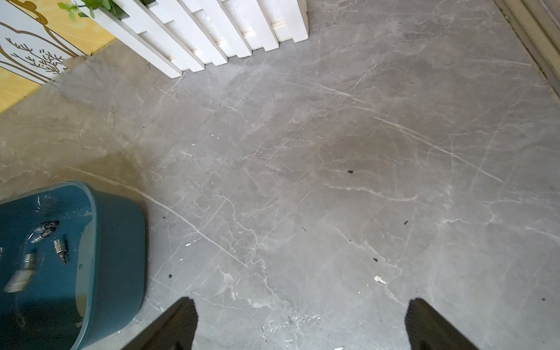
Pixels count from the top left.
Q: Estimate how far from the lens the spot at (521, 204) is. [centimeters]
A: It's 16.9 centimeters away.
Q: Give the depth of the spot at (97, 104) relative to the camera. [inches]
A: The camera is 15.4 inches from the spot at (97, 104).
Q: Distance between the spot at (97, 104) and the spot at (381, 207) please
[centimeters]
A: The distance is about 44.9 centimeters.
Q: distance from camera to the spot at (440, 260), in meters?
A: 0.181 meters from the camera.
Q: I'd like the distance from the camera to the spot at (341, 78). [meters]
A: Approximately 0.248 meters.
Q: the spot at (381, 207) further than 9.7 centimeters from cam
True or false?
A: true
